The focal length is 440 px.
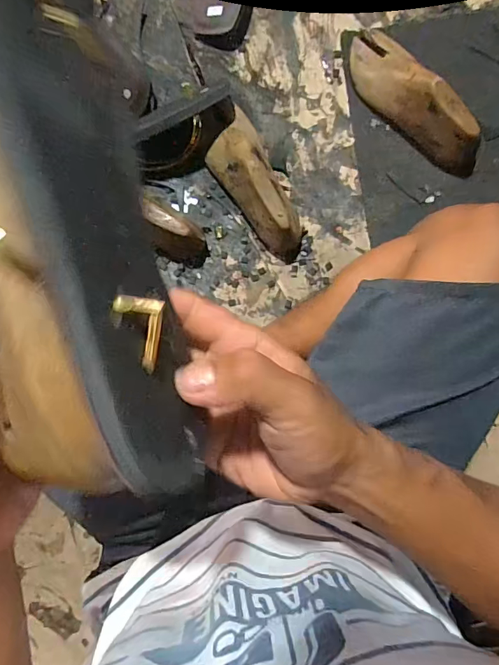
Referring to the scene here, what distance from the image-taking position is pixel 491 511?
0.261 m

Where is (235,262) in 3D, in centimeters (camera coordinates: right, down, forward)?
(-2.0, -10.2, 63.6)

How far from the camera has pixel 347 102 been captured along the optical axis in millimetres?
626

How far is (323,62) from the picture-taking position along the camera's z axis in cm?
63.1

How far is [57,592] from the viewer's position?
60.8 cm

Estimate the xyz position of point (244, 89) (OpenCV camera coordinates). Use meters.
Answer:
(-0.007, -0.353, 0.635)

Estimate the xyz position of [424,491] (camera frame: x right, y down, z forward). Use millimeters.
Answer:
(101, 92, 253)

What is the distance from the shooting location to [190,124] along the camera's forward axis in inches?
24.79

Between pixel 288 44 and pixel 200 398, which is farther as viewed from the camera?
pixel 288 44

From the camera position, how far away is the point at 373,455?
238mm

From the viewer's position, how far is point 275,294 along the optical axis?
0.628m

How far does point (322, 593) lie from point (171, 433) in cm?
15.8

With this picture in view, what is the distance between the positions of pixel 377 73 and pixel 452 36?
0.402 ft

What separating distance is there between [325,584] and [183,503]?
0.212m

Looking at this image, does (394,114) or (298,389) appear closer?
(298,389)

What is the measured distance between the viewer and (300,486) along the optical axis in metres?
0.238

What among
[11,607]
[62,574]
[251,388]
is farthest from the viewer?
[62,574]

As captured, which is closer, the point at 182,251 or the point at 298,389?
the point at 298,389

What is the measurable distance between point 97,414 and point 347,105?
0.618 meters

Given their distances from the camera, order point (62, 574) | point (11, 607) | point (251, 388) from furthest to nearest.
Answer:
point (62, 574)
point (11, 607)
point (251, 388)

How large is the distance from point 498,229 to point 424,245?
63mm

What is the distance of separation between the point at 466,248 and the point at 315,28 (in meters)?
0.438

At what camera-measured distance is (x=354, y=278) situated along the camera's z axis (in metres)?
0.463
